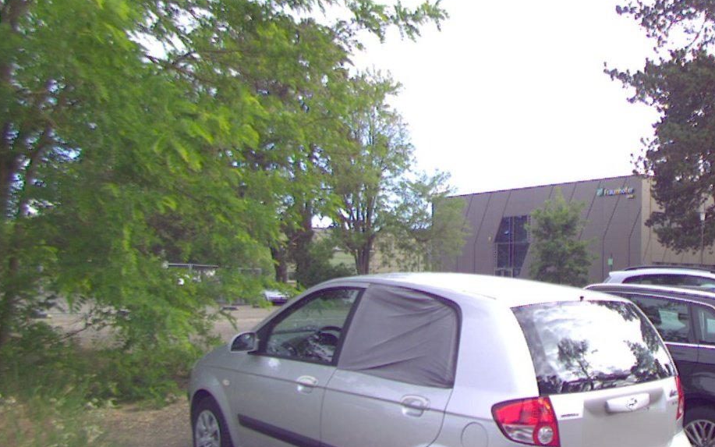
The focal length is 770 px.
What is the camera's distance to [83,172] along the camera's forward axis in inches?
274

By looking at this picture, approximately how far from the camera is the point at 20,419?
578cm

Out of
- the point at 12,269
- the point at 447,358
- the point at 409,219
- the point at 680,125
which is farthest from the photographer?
the point at 409,219

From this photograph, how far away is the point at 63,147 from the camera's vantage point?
7.06m

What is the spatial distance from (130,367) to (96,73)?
384 centimetres

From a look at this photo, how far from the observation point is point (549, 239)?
171 feet

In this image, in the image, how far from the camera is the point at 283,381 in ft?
15.6

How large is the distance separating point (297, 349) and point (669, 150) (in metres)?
19.7

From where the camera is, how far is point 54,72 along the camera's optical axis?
5.84 meters

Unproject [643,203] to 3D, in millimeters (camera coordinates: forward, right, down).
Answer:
(59915, 23056, -1635)

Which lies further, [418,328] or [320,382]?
[320,382]

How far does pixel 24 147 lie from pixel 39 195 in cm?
83

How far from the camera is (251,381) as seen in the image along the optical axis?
16.7 ft

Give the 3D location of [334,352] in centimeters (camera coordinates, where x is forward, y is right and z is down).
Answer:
(456, -12, 73)

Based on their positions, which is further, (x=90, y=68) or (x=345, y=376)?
(x=90, y=68)

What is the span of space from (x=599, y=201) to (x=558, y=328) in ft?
203

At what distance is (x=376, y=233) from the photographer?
45.2m

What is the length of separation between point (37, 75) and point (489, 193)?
71158 millimetres

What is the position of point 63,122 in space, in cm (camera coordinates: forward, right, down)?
(596, -203, -66)

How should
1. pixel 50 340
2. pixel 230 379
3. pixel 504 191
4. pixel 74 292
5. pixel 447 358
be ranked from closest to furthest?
pixel 447 358 → pixel 230 379 → pixel 74 292 → pixel 50 340 → pixel 504 191

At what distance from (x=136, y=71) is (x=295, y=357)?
7.06 feet

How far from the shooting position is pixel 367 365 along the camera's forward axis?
4197 mm

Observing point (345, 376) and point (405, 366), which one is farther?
point (345, 376)
